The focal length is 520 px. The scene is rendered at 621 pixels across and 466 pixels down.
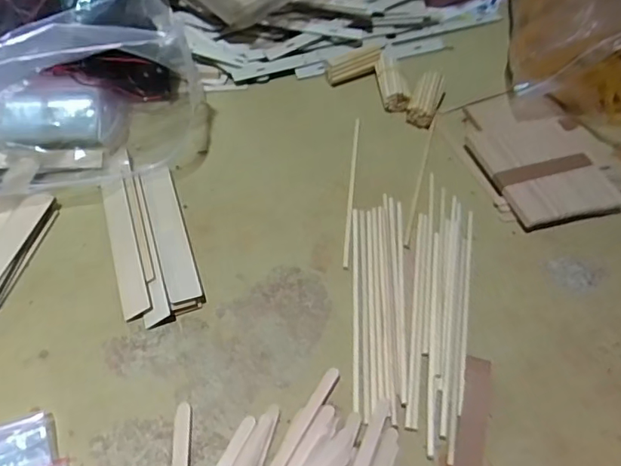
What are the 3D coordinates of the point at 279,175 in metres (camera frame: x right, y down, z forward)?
(-0.031, -0.058, 0.522)

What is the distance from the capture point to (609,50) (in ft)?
1.61

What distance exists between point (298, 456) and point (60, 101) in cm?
40.1

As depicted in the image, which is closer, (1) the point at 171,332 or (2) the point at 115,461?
(2) the point at 115,461

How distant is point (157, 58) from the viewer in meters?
0.51

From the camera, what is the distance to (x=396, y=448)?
36.3cm

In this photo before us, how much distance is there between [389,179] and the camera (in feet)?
1.73

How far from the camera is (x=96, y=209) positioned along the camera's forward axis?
48.5 cm

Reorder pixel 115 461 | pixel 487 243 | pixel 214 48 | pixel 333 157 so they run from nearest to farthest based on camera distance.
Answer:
pixel 115 461 < pixel 487 243 < pixel 333 157 < pixel 214 48

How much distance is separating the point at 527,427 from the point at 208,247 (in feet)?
0.96

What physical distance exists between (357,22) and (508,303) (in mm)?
395

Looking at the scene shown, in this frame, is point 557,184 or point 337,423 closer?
point 337,423

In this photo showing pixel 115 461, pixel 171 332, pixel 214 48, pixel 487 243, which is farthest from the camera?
pixel 214 48

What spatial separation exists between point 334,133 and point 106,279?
10.75 inches

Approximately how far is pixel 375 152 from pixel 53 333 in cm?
34.5

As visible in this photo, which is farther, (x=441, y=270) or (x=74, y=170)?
(x=74, y=170)

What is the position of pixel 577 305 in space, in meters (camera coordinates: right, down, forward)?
(0.230, 0.063, 0.448)

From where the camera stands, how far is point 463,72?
0.64m

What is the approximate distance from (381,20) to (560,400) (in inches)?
19.25

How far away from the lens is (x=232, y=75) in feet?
1.97

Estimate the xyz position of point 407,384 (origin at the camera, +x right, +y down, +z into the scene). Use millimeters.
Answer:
(72, 113, 389)

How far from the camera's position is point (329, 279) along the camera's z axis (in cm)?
45.0

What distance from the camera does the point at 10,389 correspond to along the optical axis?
0.38 meters
